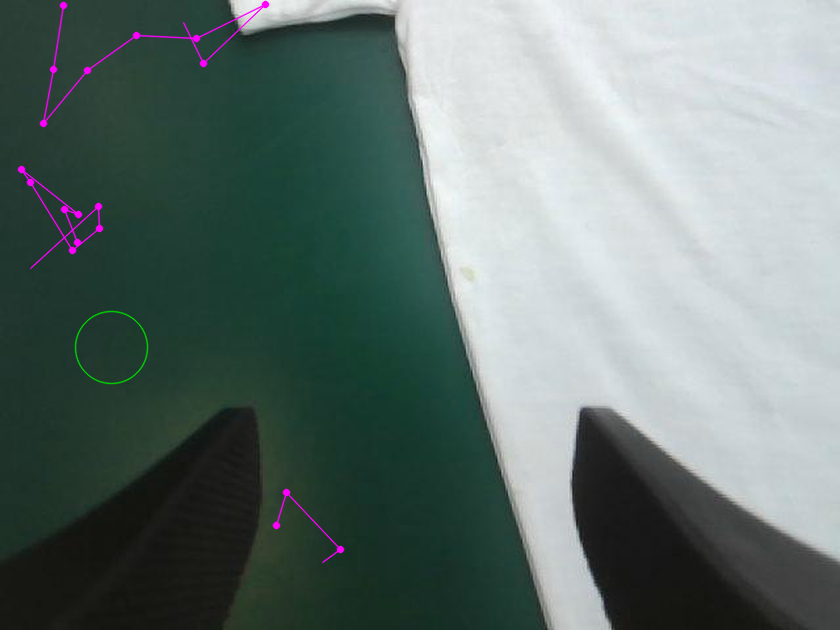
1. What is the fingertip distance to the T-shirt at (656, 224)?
5.6 in
